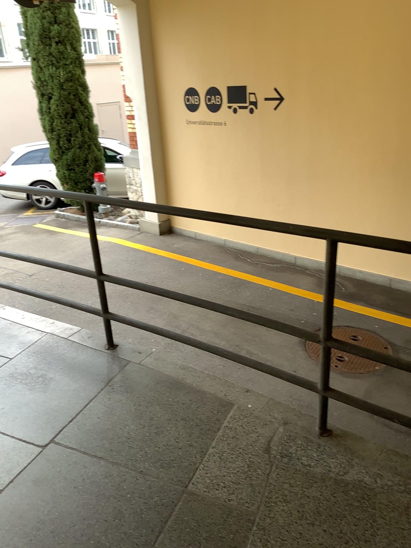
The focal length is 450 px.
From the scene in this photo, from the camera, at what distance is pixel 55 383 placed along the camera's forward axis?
2430mm

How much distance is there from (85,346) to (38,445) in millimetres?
797

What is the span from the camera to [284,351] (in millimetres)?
4203

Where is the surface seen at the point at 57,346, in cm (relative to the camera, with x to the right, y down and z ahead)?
(-90, 48, 278)

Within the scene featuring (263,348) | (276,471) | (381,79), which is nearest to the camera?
(276,471)

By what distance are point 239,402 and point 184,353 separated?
1.06 meters

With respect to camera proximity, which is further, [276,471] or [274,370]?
[274,370]

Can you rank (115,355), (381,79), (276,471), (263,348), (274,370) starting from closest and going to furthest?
(276,471), (274,370), (115,355), (263,348), (381,79)

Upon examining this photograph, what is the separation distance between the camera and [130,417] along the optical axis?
2.15 metres

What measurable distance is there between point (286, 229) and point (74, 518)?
138 centimetres

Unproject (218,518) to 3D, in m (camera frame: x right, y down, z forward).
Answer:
(0.05, 0.90, 1.64)

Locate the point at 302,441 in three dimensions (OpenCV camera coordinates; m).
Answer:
(0.42, 0.74, 1.95)

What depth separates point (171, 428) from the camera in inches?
81.7

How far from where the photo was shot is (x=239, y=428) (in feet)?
6.72

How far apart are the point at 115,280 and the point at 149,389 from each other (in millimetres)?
606

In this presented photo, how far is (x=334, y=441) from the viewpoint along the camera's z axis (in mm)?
1939

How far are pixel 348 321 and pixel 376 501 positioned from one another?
10.1ft

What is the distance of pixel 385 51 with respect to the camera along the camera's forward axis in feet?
15.0

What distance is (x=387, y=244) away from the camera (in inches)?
59.6

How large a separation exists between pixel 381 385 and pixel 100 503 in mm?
2513

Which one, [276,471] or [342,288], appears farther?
[342,288]

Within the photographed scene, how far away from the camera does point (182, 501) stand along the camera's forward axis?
1.72 m
